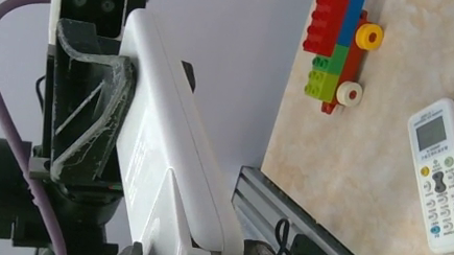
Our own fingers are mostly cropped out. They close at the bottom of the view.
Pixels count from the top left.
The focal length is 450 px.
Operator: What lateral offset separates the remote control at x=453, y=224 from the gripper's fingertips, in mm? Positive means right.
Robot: +205
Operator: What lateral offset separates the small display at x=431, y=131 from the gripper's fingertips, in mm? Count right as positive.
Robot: +201
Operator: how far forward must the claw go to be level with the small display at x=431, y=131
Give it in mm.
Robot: 216
